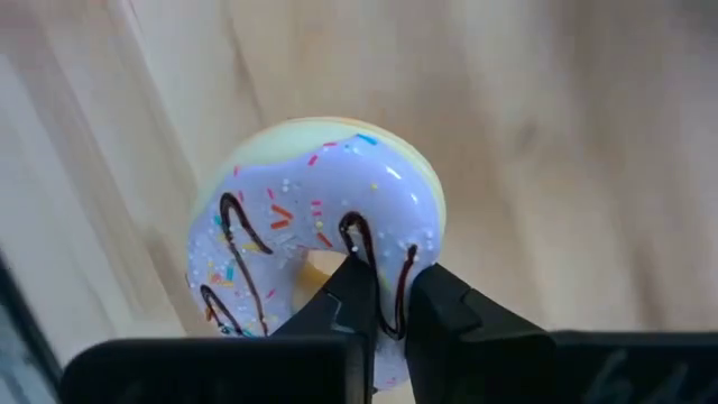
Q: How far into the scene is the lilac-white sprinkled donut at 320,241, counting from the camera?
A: 9.4 centimetres
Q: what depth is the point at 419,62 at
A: 14.8 centimetres
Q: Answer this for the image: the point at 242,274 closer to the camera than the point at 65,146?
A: Yes
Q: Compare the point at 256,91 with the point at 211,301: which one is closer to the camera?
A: The point at 211,301
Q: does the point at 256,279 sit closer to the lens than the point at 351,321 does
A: No
